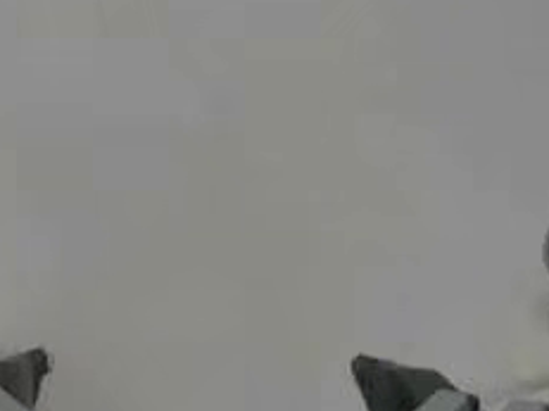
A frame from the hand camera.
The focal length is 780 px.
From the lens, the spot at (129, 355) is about 75.8 centimetres away.
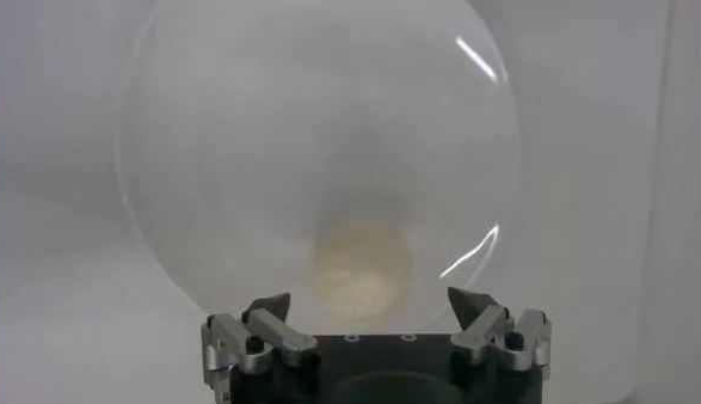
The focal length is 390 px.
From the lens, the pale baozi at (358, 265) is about 32.8 centimetres away.
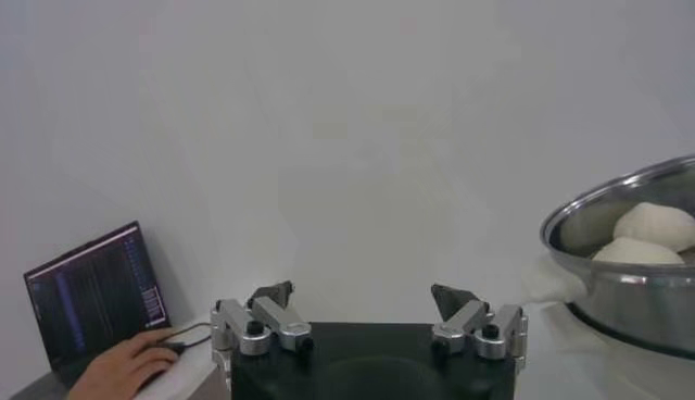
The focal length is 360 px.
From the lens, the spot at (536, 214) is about 65.7 centimetres away.
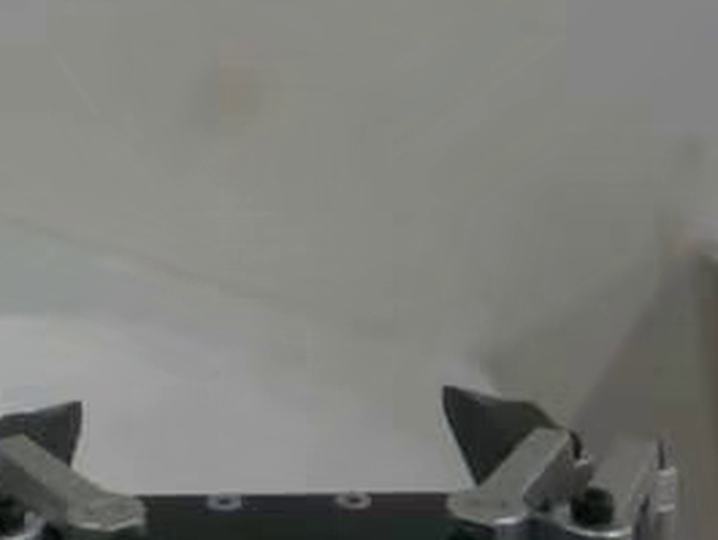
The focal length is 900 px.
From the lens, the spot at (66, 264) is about 61.8 centimetres away.
